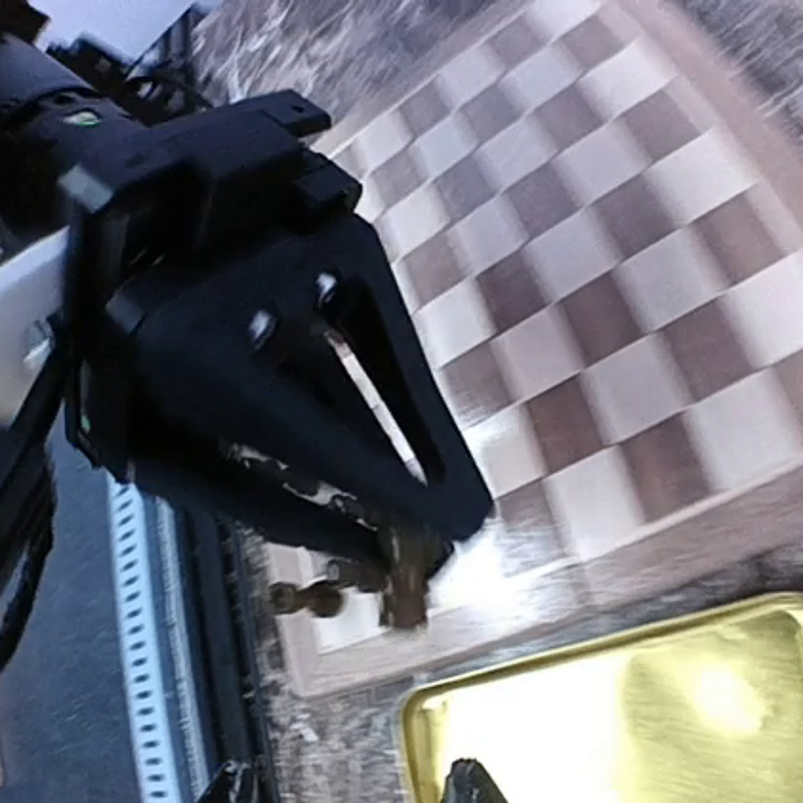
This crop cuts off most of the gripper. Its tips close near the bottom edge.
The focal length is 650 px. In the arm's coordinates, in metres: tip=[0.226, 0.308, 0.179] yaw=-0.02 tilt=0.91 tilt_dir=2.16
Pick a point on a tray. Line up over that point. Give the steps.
Tray: at (678, 761)
Where the gripper would land: (612, 687)
Offset right in the picture ~ 0.026 m
Offset up in the picture ~ -0.028 m
Picture right, in the arm's axes = (cos(yaw), sin(yaw)) = (cos(-0.02), sin(-0.02)) = (1.000, -0.020)
Picture up, in the arm's axes = (-sin(yaw), cos(yaw)) = (0.020, 1.000)
Move = offset right * picture right + offset up * picture up = 0.026 * (1.000, -0.020) + (-0.028) * (0.020, 1.000) = (0.025, -0.029) m
New position = tip + move = (0.226, 0.308) + (0.025, -0.029) = (0.251, 0.279) m
Length of the move = sqrt(0.025**2 + (-0.029)**2) = 0.038 m
Lined up before moving (within 0.02 m)? 0.038 >= 0.02, so no
